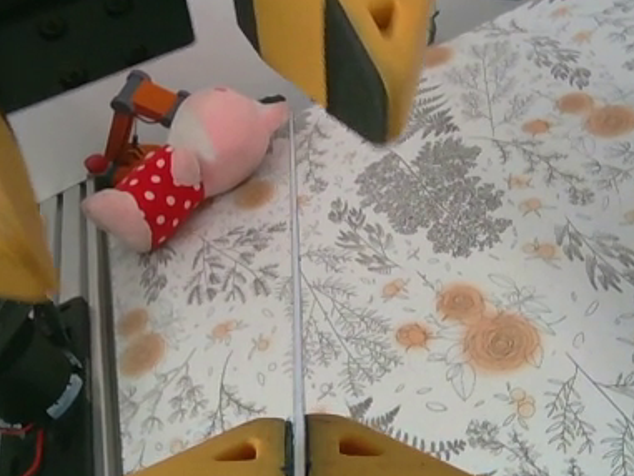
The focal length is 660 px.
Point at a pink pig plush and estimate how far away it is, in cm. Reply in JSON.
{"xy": [220, 132], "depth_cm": 57.7}
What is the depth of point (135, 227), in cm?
56.3
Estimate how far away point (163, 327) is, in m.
0.519
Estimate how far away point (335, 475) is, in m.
0.074
